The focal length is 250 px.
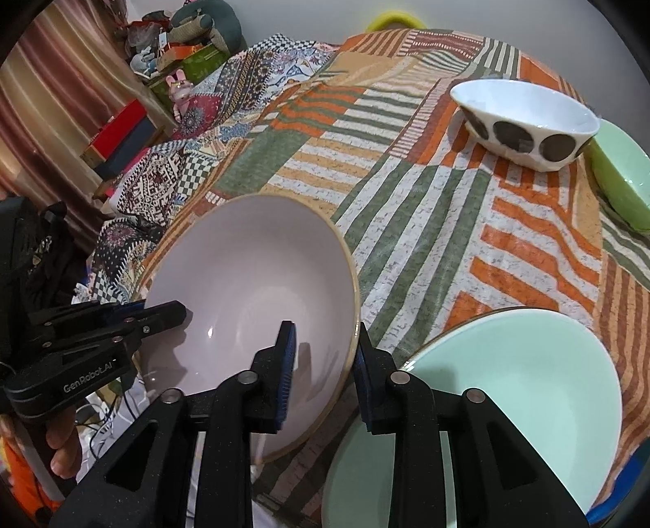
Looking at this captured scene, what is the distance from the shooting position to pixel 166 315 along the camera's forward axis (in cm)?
14.3

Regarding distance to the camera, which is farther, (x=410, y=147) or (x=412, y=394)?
(x=410, y=147)

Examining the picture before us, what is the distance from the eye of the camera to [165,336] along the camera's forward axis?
0.485 ft

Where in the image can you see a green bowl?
(625, 174)

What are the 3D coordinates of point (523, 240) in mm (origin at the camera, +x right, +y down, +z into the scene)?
(124, -15, 122)

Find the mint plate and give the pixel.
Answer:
(527,391)

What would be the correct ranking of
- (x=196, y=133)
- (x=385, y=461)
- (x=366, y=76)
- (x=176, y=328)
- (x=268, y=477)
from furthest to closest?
(x=196, y=133) > (x=366, y=76) > (x=176, y=328) > (x=268, y=477) > (x=385, y=461)

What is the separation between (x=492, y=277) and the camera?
125 millimetres

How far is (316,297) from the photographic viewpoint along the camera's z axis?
139 mm

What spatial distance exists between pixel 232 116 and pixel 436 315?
2.371 feet

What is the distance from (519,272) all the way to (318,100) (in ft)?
0.957

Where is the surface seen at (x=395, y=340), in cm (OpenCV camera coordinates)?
(4.0, 4.3, 13.6)

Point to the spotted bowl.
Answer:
(531, 125)

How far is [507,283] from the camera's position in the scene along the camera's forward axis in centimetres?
12.1

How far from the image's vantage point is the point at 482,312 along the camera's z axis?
4.78 inches

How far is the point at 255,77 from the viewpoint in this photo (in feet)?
2.043

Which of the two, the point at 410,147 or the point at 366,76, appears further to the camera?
the point at 366,76

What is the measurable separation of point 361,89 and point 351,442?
13.92 inches

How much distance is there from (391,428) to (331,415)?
71mm

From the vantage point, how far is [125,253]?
41.3cm
